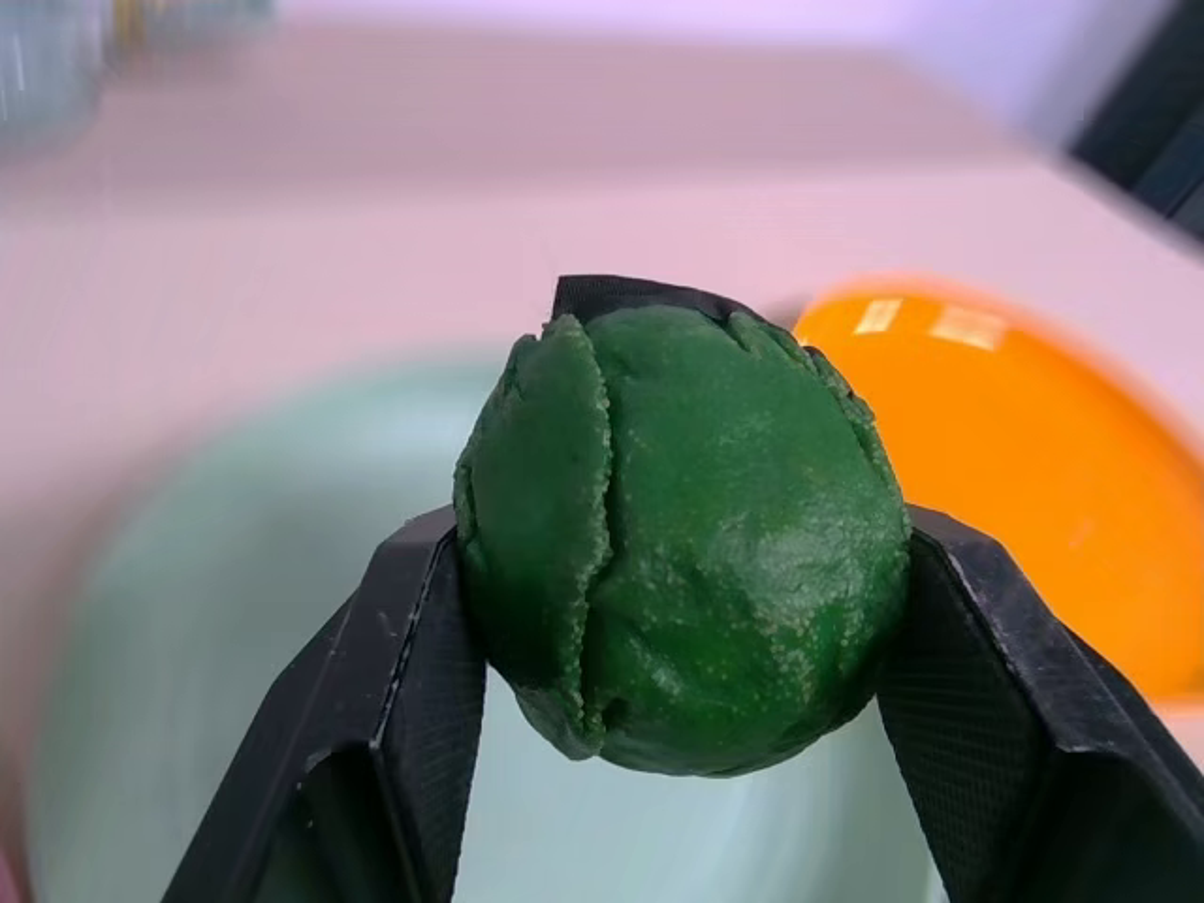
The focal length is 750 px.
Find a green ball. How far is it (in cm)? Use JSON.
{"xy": [683, 527], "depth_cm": 7.0}
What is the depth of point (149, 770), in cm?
14.1
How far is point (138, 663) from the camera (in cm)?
15.2
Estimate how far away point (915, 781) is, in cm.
7.9
